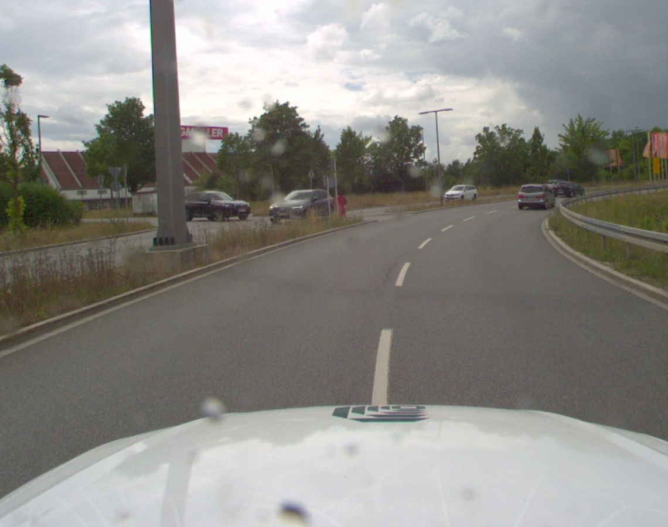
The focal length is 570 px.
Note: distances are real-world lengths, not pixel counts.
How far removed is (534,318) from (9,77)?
17.8 metres

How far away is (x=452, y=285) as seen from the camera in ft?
31.0

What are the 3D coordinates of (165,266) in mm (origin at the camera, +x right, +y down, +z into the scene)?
(-3293, 24, 11638)

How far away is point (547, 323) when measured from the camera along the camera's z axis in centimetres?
653

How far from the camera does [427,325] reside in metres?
6.61

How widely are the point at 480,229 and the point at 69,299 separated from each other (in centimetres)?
1642

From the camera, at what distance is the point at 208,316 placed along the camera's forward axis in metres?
7.31

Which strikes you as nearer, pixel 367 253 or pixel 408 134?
pixel 367 253

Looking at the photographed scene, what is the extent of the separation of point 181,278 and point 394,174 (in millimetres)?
59082

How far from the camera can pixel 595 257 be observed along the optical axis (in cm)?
1178

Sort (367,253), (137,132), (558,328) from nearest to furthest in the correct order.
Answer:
(558,328) < (367,253) < (137,132)

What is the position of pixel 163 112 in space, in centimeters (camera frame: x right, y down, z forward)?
(-356, -318, 1199)

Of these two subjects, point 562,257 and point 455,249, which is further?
point 455,249

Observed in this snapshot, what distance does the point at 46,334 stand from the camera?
21.8 feet

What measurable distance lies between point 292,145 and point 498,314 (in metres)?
56.8

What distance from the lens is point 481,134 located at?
73.5 m

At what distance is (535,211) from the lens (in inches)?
1299

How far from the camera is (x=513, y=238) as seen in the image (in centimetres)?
1763

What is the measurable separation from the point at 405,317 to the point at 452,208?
3055 cm

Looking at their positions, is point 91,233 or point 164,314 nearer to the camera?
point 164,314

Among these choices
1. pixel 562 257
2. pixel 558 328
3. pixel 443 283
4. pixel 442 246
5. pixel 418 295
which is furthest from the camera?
pixel 442 246

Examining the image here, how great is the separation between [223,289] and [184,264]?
294 cm

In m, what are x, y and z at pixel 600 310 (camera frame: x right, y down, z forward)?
(3.45, 0.58, 7.22)
